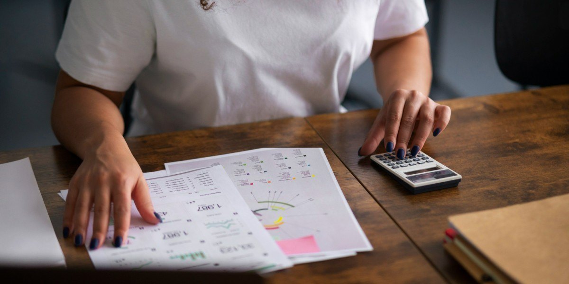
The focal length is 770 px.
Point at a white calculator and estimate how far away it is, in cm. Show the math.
Location: (418, 172)
Edges: (371, 159), (458, 182)
Apparent size = sqrt((458 - 371)**2 + (182 - 159)**2) = 90 px
Real size ~ 11.9 cm
Distance from the camera = focal length * real size / apparent size = 770 * 11.9 / 90 = 101.8 cm
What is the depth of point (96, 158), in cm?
98.2
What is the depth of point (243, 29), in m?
1.233
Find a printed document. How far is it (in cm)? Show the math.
Location: (291, 199)
Edges: (167, 164), (371, 249)
Apparent size = sqrt((371 - 167)**2 + (249 - 164)**2) = 221 px
Real size ~ 28.2 cm
Distance from the camera = focal length * real size / apparent size = 770 * 28.2 / 221 = 98.3 cm
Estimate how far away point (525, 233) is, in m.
0.835
